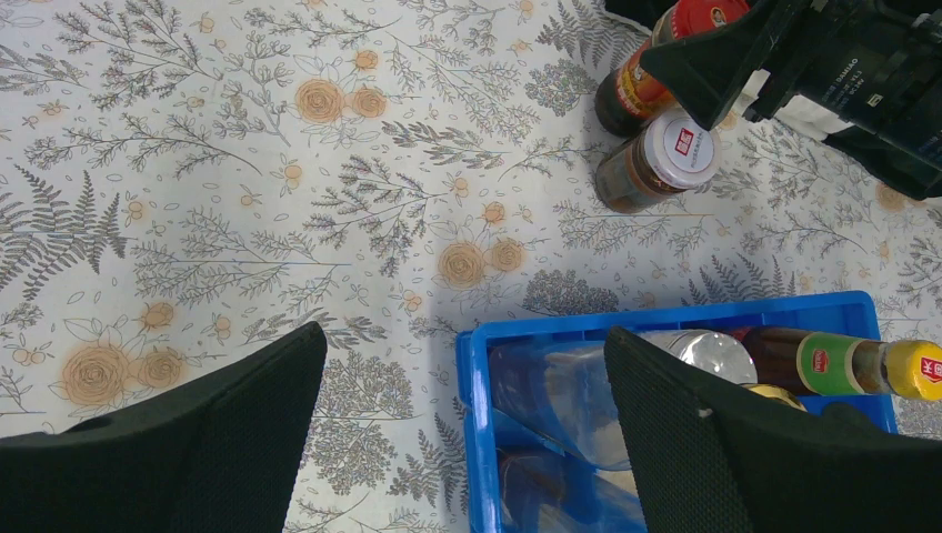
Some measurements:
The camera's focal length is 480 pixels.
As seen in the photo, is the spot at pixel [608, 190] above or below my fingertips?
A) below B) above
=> B
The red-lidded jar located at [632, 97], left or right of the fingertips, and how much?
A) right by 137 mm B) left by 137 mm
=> A
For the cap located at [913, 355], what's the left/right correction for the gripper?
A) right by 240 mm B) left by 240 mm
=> A
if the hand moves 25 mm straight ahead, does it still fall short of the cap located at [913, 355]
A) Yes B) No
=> A
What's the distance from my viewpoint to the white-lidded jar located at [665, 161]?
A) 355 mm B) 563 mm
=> A
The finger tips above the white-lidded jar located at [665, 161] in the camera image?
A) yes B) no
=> B
